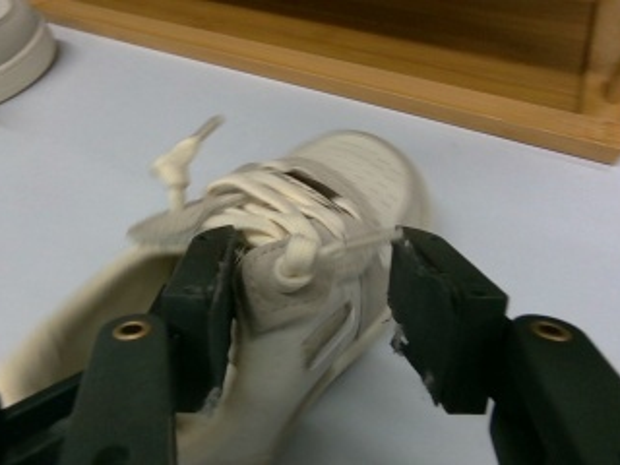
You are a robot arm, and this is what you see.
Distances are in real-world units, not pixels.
So how far is the point at 210,57 from the point at 70,266? Round it. 0.16 meters
Estimate the distance that separates the point at 49,61 and the point at 39,204. Round it. 0.12 meters
Would the point at 49,61 be farther from the viewpoint than the point at 518,123? yes
From the camera, how far is the point at 334,20? Round it. 0.29 meters
The point at 39,204 and the point at 210,57: which is further from the camera? the point at 210,57
Tell me the distance from the viewpoint to the point at 287,442. Round it. 0.13 meters
